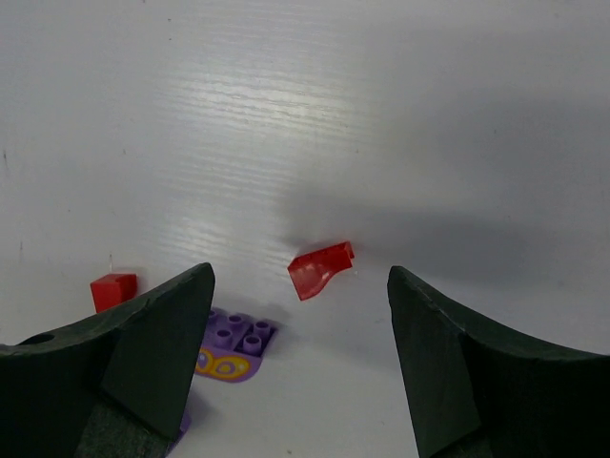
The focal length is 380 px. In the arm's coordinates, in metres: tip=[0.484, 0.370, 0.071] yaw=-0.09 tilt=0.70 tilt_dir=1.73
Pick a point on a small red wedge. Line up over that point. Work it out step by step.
Small red wedge: pixel (322, 268)
Where the gripper would land: (321, 245)
Offset right in the image ≈ 0.002 m
Offset up in the image ≈ -0.010 m
Image right, in the arm's axes = (cos(yaw), sin(yaw)) = (cos(-0.09), sin(-0.09)) = (0.996, -0.090)
Image up, in the arm's axes = (-sin(yaw), cos(yaw)) = (0.090, 0.996)
Move = offset right * image right + offset up * image up = 0.002 * (0.996, -0.090) + (-0.010) * (0.090, 0.996) = (0.001, -0.010) m
Target = tip + move = (0.484, 0.370) + (0.001, -0.010) = (0.485, 0.360) m
Length of the move = sqrt(0.001^2 + (-0.010)^2) = 0.010 m
Already lined up (within 0.02 m)? 0.010 < 0.02, so yes
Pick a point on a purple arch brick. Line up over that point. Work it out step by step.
Purple arch brick: pixel (229, 347)
Where the gripper would land: (321, 245)
Offset right in the image ≈ -0.045 m
Offset up in the image ≈ -0.051 m
Image right, in the arm's axes = (cos(yaw), sin(yaw)) = (cos(-0.09), sin(-0.09)) = (0.996, -0.090)
Image up, in the arm's axes = (-sin(yaw), cos(yaw)) = (0.090, 0.996)
Move = offset right * image right + offset up * image up = -0.045 * (0.996, -0.090) + (-0.051) * (0.090, 0.996) = (-0.049, -0.047) m
Target = tip + move = (0.484, 0.370) + (-0.049, -0.047) = (0.435, 0.323) m
Length of the move = sqrt((-0.049)^2 + (-0.047)^2) = 0.068 m
Already lined up (within 0.02 m)? 0.068 >= 0.02, so no
